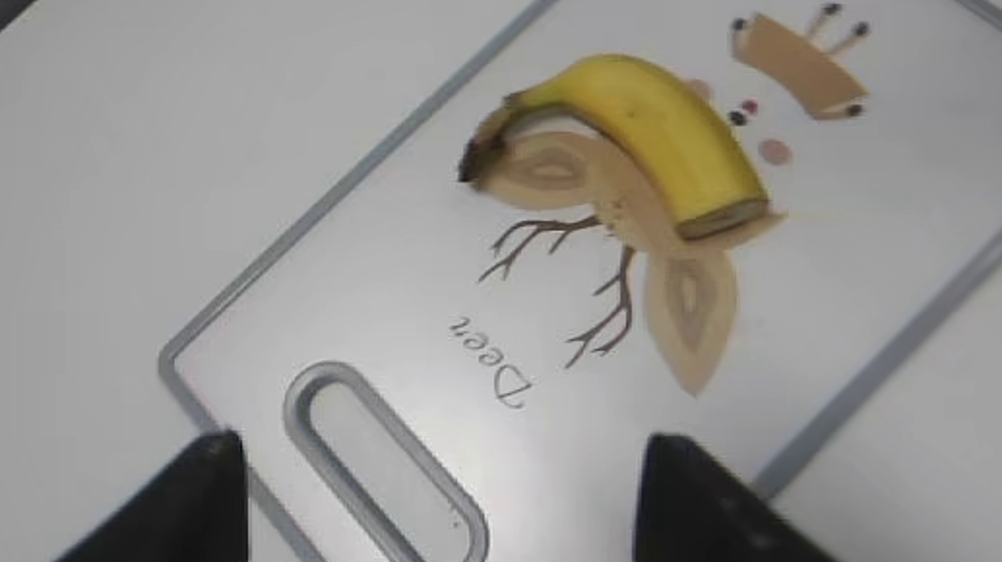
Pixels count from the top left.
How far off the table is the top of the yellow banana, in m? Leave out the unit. 0.035
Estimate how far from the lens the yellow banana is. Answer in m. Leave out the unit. 0.379
